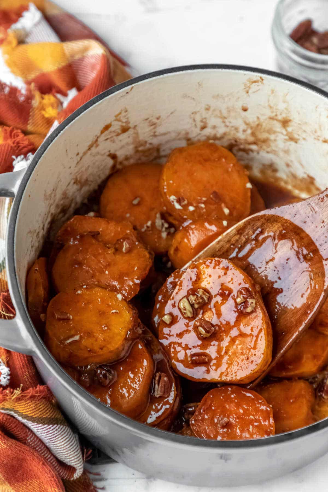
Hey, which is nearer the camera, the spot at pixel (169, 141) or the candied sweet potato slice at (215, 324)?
The candied sweet potato slice at (215, 324) is nearer.
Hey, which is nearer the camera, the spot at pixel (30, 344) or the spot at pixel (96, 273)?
The spot at pixel (30, 344) is nearer.
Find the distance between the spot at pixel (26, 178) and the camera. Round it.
Roughly 34 centimetres.
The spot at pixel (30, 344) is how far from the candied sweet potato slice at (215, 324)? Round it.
approx 9 centimetres
